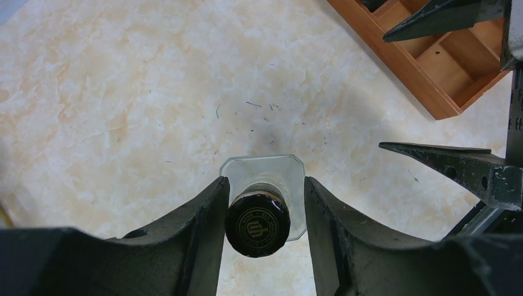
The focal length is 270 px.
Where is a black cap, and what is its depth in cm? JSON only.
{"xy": [256, 219], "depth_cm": 11.4}
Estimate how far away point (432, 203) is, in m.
0.383
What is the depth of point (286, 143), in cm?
39.2
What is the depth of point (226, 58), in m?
0.401
